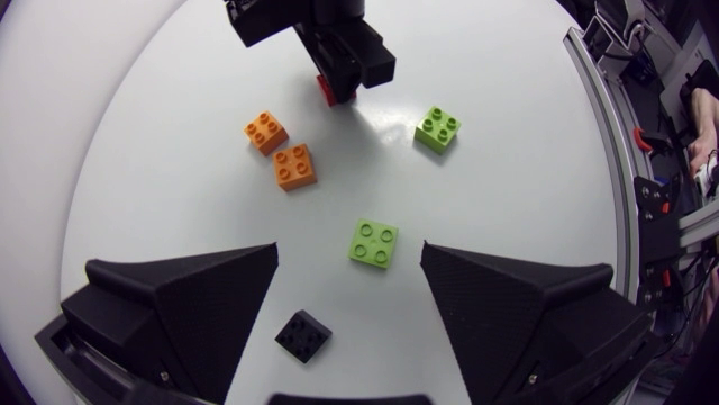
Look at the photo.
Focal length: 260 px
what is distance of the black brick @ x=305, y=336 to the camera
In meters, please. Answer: approximately 0.165 meters
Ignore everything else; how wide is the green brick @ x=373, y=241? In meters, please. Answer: approximately 0.032 meters
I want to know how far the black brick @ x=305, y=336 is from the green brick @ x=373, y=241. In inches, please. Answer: approximately 3.6 inches
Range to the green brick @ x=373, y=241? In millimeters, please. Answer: approximately 184 millimeters
